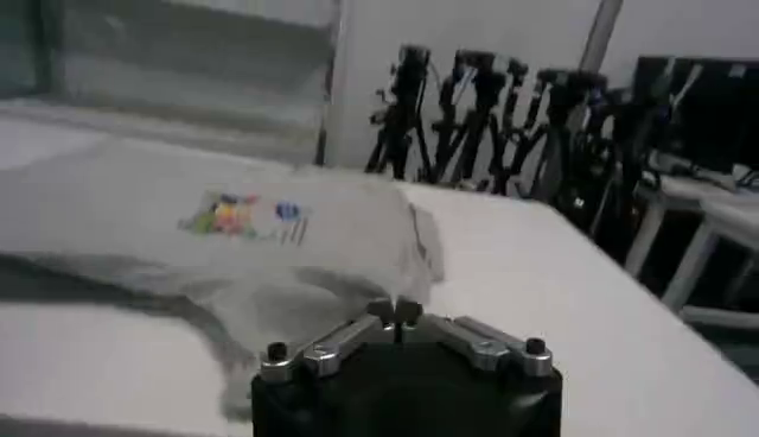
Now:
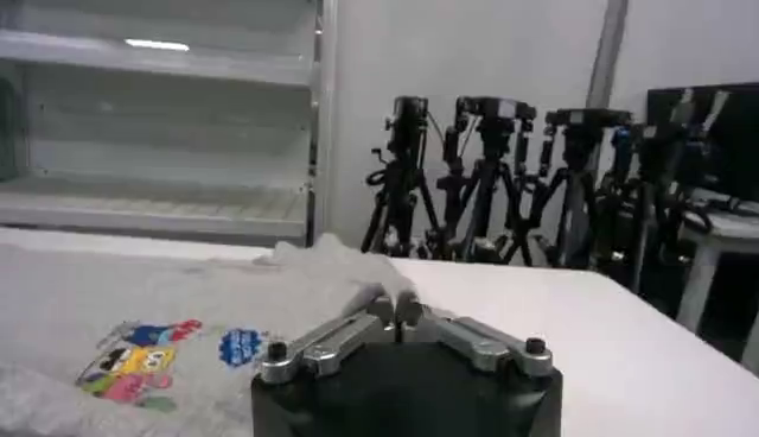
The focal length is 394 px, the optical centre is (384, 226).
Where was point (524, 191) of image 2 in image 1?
[509, 141]
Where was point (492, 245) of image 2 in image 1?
[476, 186]
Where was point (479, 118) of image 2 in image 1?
[475, 70]
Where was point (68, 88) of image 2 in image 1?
[99, 10]
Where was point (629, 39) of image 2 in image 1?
[630, 3]
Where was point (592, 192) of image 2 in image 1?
[567, 148]
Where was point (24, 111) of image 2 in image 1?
[58, 28]
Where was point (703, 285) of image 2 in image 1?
[649, 236]
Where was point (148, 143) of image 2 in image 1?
[173, 69]
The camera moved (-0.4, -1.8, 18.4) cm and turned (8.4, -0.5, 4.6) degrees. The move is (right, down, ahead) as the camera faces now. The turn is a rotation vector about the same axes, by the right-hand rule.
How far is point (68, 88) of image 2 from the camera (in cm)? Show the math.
Match in image 1: (99, 10)
Lens distortion: small
Corrected for the turn = (99, 10) rotated by (-8.4, 0.5, -4.6) degrees = (108, 102)
Shift in x = 108 - 68 = 40 px
Pixels from centre = 108 - 384 = -276 px
Depth = (focal length * move right - pixels from centre * move ahead) / shift = (394 * (-0.4) - (-276) * 18.4) / 40 = (-157.6 - (-5078.4)) / 40 = 4920.8 / 40 = 123.0 cm
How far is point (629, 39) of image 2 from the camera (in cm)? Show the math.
Match in image 1: (630, 3)
Lens distortion: small
Corrected for the turn = (630, 3) rotated by (-8.4, 0.5, -4.6) degrees = (602, 56)
Shift in x = 602 - 629 = -27 px
Pixels from centre = 602 - 384 = 218 px
Depth = (focal length * move right - pixels from centre * move ahead) / shift = (394 * (-0.4) - 218 * 18.4) / (-27) = (-157.6 - 4011.2) / (-27) = -4168.8 / (-27) = 154.4 cm
